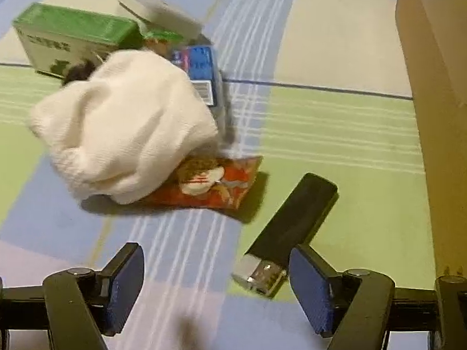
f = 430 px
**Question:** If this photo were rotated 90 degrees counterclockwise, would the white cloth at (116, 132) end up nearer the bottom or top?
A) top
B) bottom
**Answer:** B

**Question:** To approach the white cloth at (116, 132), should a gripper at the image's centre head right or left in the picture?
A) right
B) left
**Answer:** B

